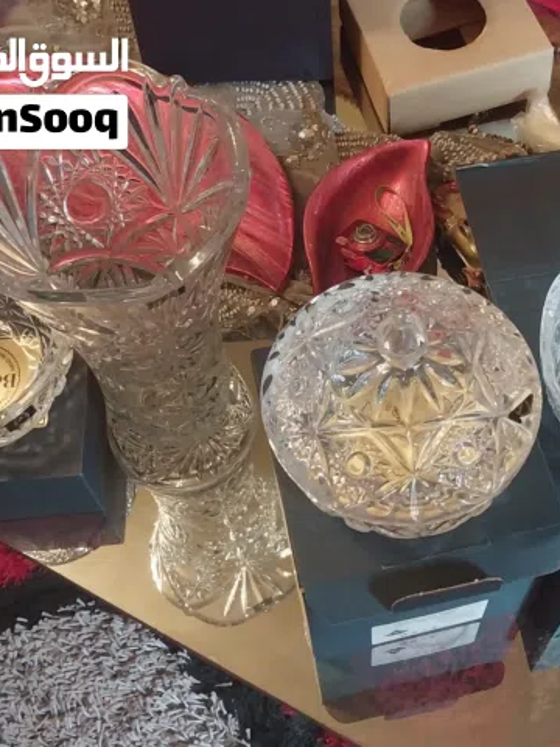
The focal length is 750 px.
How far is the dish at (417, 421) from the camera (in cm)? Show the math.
Opposite edges: (261, 404), (542, 404)
Actual size ≈ 14.7 cm
Apparent size = 542 - 261 = 281 px
Distance = focal length × actual size / apparent size = 750 × 14.7 / 281 = 39.2 cm
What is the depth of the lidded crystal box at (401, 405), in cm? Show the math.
Opposite edges: (260, 405), (541, 405)
Actual size ≈ 14.6 cm
Apparent size = 541 - 260 = 281 px
Distance = focal length × actual size / apparent size = 750 × 14.6 / 281 = 39.0 cm
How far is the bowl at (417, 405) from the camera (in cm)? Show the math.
Opposite edges: (260, 405), (541, 405)
Actual size ≈ 14.7 cm
Apparent size = 541 - 260 = 281 px
Distance = focal length × actual size / apparent size = 750 × 14.7 / 281 = 39.2 cm
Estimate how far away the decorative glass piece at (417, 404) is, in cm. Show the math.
Opposite edges: (261, 404), (542, 404)
Actual size ≈ 14.7 cm
Apparent size = 542 - 261 = 281 px
Distance = focal length × actual size / apparent size = 750 × 14.7 / 281 = 39.2 cm
